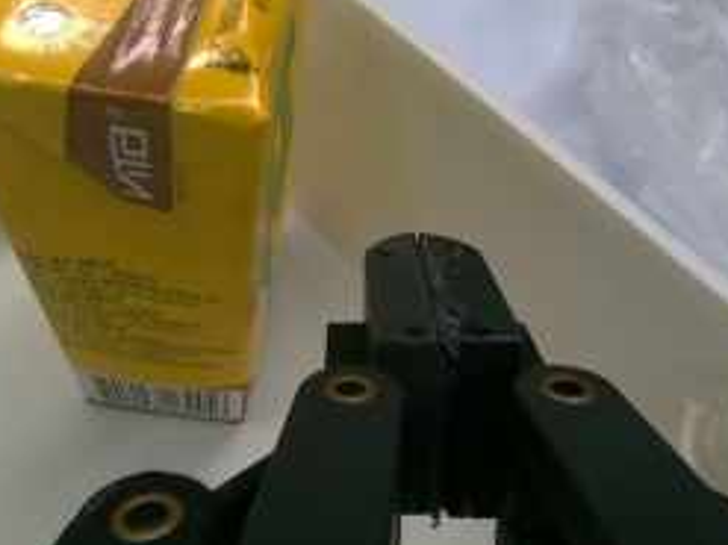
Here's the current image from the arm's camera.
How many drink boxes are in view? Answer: There is one drink box.
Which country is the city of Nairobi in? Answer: Kenya
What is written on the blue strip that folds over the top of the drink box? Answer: The strip is brown; it says VITA.
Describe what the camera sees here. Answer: A black gripper with its jaws closed reaches into what looks like a white container. A yellow juice-style box with small printed text and a barcode stands to the left, and some clear crinkled plastic lies beyond the container's wall at the top right.
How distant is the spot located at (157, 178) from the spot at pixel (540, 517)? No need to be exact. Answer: about 6 cm
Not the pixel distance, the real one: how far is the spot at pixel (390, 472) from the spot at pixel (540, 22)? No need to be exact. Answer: about 27 cm
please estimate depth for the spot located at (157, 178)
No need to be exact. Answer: about 9 cm
